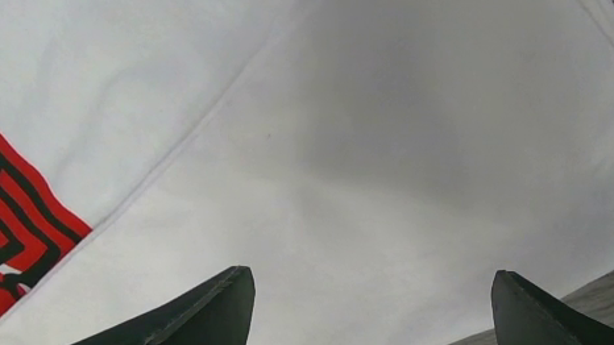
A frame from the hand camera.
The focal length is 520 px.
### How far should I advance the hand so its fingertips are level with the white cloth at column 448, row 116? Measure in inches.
1.8 in.

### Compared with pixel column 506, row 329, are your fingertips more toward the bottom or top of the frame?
Top.

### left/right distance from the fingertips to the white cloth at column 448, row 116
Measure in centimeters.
Right: 2.4 cm.

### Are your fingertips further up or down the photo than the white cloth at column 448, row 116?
Down.

